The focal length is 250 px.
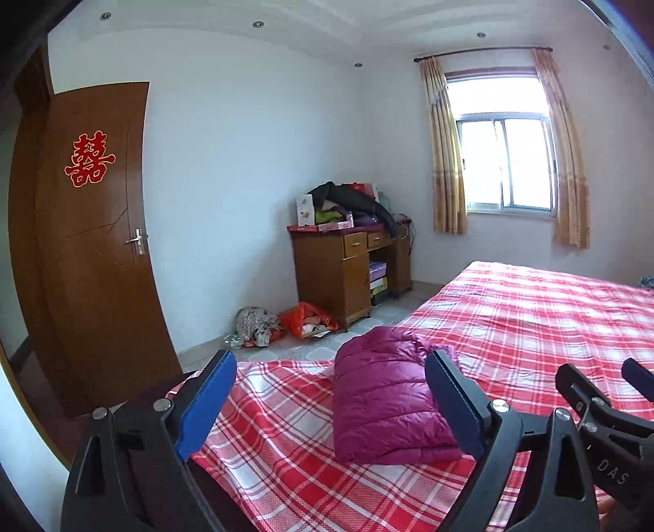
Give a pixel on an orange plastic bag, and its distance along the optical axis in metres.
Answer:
[309, 321], 1.965 metres

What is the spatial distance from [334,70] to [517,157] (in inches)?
88.30

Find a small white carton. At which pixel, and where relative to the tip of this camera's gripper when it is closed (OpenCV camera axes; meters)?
(305,211), offset (-0.192, -0.639, 1.939)

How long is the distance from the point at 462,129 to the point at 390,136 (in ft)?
2.747

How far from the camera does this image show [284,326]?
2.034 meters

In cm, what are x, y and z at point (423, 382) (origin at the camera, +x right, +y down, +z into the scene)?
(15.7, 16.4, 37.9)

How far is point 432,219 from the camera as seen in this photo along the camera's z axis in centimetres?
243.3

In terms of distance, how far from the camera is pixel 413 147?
234.7 centimetres

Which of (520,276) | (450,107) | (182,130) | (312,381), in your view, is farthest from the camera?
(450,107)

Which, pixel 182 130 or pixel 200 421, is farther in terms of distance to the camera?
pixel 182 130

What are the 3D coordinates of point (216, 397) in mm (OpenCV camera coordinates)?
(-51, 51, 98)

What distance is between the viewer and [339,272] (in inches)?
76.00

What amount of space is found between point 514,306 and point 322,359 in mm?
1243

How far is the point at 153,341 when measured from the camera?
1316 mm

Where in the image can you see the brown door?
(94, 246)

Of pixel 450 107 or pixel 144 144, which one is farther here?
pixel 450 107

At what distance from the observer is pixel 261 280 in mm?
2082

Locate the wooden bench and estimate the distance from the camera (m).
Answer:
(339, 266), 1.910 m

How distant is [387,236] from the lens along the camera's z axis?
2268mm

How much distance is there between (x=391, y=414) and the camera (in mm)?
314

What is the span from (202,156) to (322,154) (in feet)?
3.979
